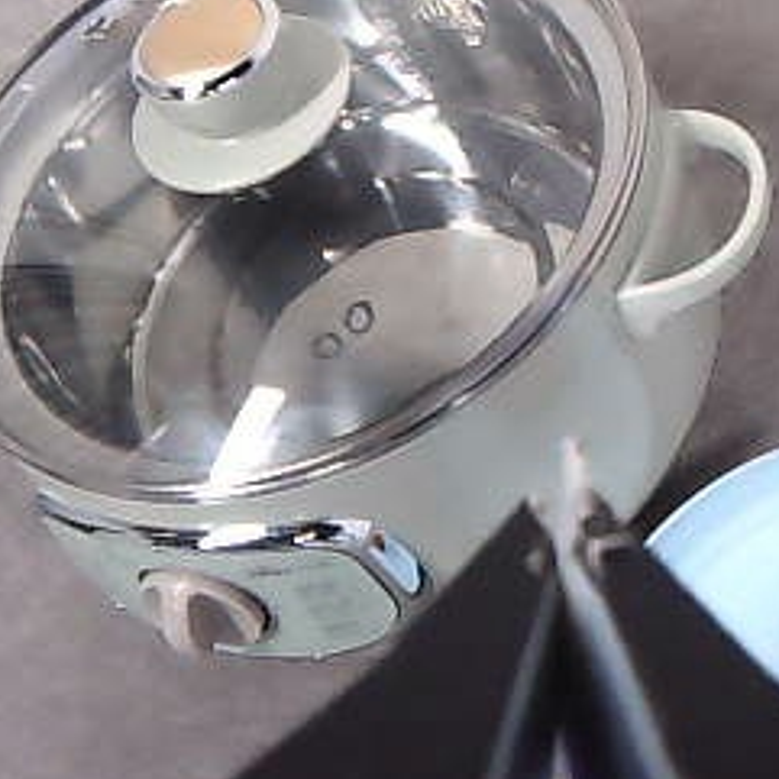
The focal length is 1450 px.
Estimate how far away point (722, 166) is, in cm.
45.2
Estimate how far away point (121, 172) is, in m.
0.522
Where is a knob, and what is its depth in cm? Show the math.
Position in the image: (205, 612)
Endpoints: (156, 612), (266, 612)
Apparent span = 266 - 156 = 110 px
Actual span: about 3.1 cm
Distance = focal length * actual span / apparent span = 1450 * 3.1 / 110 = 40.9 cm
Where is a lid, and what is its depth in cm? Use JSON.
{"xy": [350, 263], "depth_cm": 59.4}
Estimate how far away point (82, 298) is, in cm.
51.3
